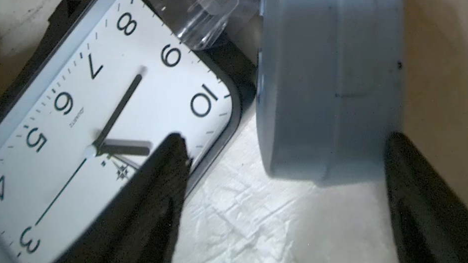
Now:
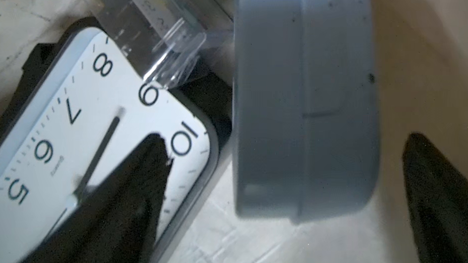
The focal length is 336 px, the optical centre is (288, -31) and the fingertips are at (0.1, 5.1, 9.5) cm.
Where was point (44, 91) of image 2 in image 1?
[68, 44]
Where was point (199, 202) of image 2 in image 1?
[214, 163]
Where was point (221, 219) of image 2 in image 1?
[234, 180]
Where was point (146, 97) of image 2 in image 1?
[168, 58]
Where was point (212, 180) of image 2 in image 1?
[229, 143]
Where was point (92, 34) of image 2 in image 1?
out of view
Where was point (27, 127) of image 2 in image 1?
[48, 78]
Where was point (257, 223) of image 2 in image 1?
[275, 182]
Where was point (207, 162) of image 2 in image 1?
[227, 125]
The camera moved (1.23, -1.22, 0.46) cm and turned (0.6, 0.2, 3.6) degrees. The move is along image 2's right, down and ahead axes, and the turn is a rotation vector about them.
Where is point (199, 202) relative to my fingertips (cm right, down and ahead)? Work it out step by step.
In image 1: (214, 163)
Lens distortion: small
Without the rotation = (214, 163) rotated by (-0.6, -0.2, -3.6) degrees = (225, 172)
Disparity in y = 172 - 202 = -30 px
Pixels from centre = 172 - (-31) = 203 px
Depth = (focal length * move down - pixels from centre * move ahead) / disparity = (336 * (-1.22) - 203 * 0.46) / (-30) = (-409.92 - 93.38) / (-30) = -503.3 / (-30) = 16.8 cm
Right of the camera: about -4.5 cm
Down from the camera: about 10.9 cm
Offset = (right, down, depth) - fingertips = (-4.5, 10.9, 16.8) - (0.1, 5.1, 9.5) = (-4.6, 5.8, 7.3) cm
Between the fingers? no
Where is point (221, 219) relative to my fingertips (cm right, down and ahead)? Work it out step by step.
In image 1: (234, 180)
Lens distortion: small
Without the rotation = (234, 180) rotated by (-0.6, -0.2, -3.6) degrees = (246, 188)
Disparity in y = 188 - 219 = -31 px
Pixels from centre = 188 - (-31) = 219 px
Depth = (focal length * move down - pixels from centre * move ahead) / disparity = (336 * (-1.22) - 219 * 0.46) / (-31) = (-409.92 - 100.74) / (-31) = -510.66 / (-31) = 16.5 cm
Right of the camera: about -3.3 cm
Down from the camera: about 11.5 cm
Offset = (right, down, depth) - fingertips = (-3.3, 11.5, 16.5) - (0.1, 5.1, 9.5) = (-3.4, 6.4, 7.0) cm
Between the fingers? no
